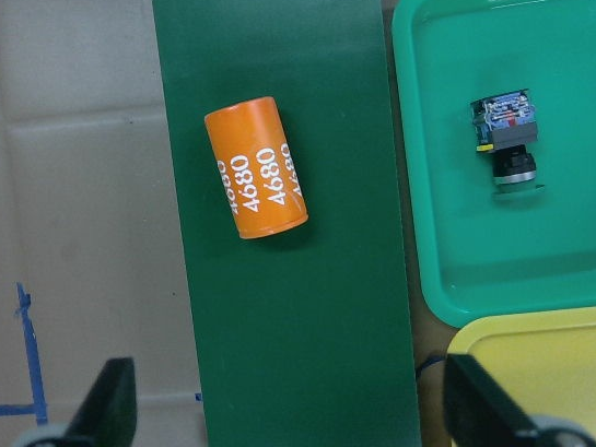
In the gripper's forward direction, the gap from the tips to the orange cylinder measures 15 cm.
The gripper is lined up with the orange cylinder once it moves 2 cm left and 8 cm up.
